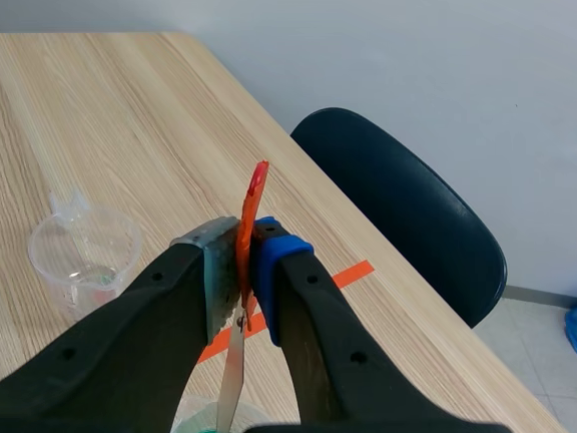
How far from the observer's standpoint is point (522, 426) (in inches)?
17.88

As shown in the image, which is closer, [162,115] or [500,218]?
[162,115]

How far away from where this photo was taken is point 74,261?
424mm

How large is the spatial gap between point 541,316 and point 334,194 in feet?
4.995

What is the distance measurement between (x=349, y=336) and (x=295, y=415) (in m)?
0.365

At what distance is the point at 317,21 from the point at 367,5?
0.354ft

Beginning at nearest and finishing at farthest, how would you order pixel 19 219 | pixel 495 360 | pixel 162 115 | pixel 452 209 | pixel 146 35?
pixel 19 219, pixel 495 360, pixel 452 209, pixel 162 115, pixel 146 35

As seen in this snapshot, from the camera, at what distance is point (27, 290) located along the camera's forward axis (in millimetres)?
390

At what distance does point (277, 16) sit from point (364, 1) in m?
0.182

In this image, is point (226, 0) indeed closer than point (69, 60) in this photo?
No

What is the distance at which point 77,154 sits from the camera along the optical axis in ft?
1.748

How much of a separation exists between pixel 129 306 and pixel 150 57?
787 mm

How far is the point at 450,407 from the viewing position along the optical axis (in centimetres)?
44.3

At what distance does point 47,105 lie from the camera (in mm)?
579

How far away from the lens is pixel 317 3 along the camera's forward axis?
0.819m

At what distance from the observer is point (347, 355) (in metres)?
0.066

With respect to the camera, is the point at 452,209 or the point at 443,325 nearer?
the point at 443,325

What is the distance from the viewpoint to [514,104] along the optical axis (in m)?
1.001

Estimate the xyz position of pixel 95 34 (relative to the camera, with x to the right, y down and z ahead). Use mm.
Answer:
(-371, -350, 748)

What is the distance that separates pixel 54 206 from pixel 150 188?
11.8cm

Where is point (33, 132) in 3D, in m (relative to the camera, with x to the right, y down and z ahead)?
(-0.354, -0.116, 0.535)

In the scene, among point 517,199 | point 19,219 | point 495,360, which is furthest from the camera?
point 517,199

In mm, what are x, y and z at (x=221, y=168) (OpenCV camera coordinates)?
(-102, -73, 602)
